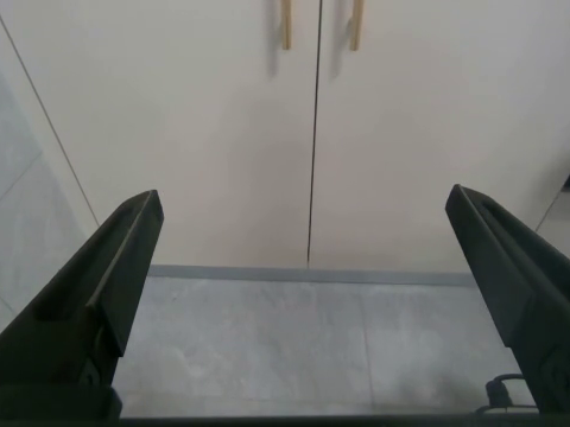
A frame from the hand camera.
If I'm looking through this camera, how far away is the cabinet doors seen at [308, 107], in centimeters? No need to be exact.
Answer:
54 cm
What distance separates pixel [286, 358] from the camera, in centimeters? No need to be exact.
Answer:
75 cm
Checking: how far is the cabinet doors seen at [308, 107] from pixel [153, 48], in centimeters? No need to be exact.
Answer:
21 cm
